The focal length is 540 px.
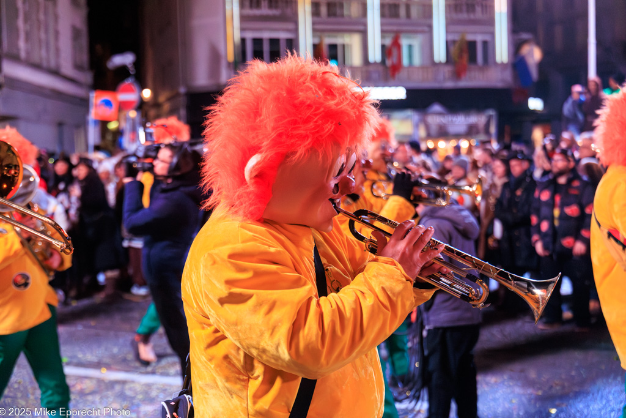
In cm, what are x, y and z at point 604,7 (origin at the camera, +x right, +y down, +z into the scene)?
(547, -377, 1013)

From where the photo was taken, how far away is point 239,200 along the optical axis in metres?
1.57

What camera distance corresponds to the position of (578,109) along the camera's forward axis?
355 inches

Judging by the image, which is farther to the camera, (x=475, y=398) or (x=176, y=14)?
(x=176, y=14)

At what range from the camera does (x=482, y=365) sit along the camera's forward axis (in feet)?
15.8

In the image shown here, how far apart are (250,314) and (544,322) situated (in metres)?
5.50

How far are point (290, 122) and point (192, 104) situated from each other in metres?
12.4

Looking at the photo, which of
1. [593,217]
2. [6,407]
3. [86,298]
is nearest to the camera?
[593,217]

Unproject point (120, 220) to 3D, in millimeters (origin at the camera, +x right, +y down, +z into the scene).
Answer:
(-2913, 175, 8156)

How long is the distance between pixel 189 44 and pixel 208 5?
4.78 ft

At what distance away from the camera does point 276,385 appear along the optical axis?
4.98ft

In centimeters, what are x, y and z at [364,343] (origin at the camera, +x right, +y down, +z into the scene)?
(14, 36, 144)

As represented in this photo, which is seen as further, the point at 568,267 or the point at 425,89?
the point at 425,89

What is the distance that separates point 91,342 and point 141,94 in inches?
490

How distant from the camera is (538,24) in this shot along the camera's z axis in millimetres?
18062

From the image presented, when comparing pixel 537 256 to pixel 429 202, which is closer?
pixel 429 202

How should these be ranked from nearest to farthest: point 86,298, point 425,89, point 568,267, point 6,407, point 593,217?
1. point 593,217
2. point 6,407
3. point 568,267
4. point 86,298
5. point 425,89

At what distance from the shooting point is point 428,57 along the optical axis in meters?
20.1

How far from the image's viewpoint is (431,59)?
790 inches

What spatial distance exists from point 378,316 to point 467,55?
789 inches

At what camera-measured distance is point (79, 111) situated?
11969mm

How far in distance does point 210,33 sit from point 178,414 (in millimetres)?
12411

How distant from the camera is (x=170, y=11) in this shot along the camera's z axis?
12.5 meters
